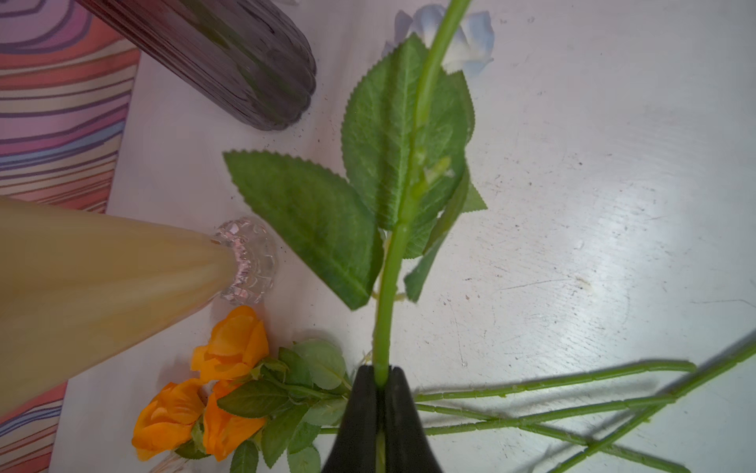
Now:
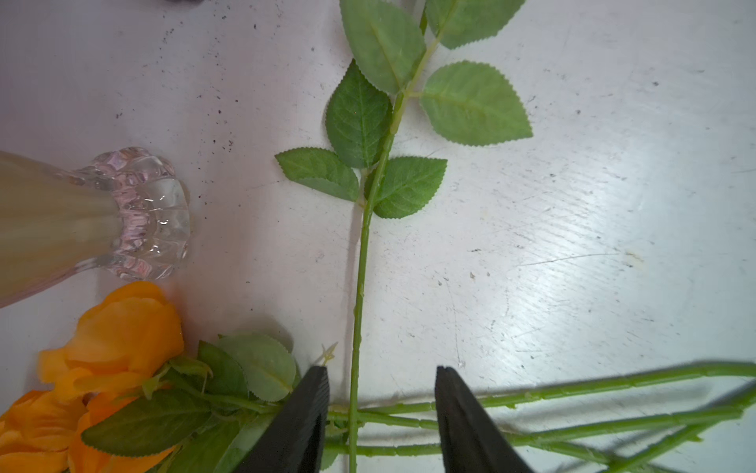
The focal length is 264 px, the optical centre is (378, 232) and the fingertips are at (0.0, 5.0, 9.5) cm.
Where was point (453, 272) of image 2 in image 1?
[453, 295]
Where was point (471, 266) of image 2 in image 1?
[465, 291]
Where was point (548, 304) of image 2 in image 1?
[524, 318]
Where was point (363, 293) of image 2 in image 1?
[391, 311]
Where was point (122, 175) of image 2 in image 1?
[237, 238]
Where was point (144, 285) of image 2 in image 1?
[246, 308]
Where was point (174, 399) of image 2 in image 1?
[265, 386]
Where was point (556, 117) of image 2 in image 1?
[515, 187]
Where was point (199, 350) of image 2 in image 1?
[279, 353]
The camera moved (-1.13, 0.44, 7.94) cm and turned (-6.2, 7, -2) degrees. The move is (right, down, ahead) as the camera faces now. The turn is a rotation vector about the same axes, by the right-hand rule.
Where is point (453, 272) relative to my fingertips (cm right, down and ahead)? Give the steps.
Match in image 1: (453, 295)
Lens distortion: small
Without the rotation = (453, 295) rotated by (6.2, -7, 2) degrees = (416, 266)
Shift in x = 416 − 453 = -37 px
Pixels from centre = 416 − 378 = 38 px
Depth = (focal length × move right − pixels from centre × move ahead) / shift = (264 × (-1.13) − 38 × 7.94) / (-37) = (-298.32 − 301.72) / (-37) = -600.04 / (-37) = 16.2 cm
Right of the camera ≈ 4.6 cm
Down from the camera ≈ 2.3 cm
From the fingertips = (right, down, depth) − fingertips = (4.6, 2.3, 16.2) − (0.0, 5.0, 9.5) = (4.6, -2.7, 6.7) cm
If I closed now, would that point be between the fingertips? no
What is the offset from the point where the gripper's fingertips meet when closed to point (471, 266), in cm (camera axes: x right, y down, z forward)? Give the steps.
Match in image 1: (465, 291)
Lens distortion: small
Without the rotation = (465, 291) rotated by (6.2, -7, 2) degrees = (428, 263)
Shift in x = 428 − 471 = -43 px
Pixels from centre = 428 − 378 = 50 px
Depth = (focal length × move right − pixels from centre × move ahead) / shift = (264 × (-1.13) − 50 × 7.94) / (-43) = (-298.32 − 397) / (-43) = -695.32 / (-43) = 16.2 cm
Right of the camera ≈ 5.6 cm
Down from the camera ≈ 1.9 cm
From the fingertips = (right, down, depth) − fingertips = (5.6, 1.9, 16.2) − (0.0, 5.0, 9.5) = (5.6, -3.1, 6.7) cm
If I closed now, would that point be between the fingertips? no
